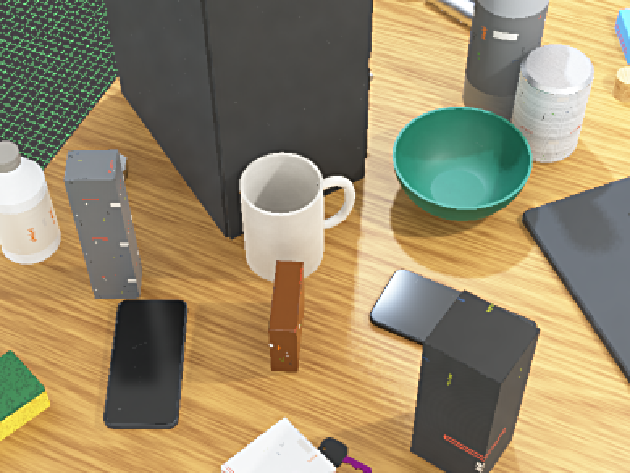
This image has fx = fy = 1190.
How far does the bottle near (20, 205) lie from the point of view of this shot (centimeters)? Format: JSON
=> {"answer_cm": 116.5}
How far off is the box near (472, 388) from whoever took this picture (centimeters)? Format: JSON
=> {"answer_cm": 95.5}
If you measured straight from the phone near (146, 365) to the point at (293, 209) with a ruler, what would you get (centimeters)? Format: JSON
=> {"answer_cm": 23.1}
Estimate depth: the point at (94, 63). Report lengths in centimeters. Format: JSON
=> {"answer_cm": 278.0}
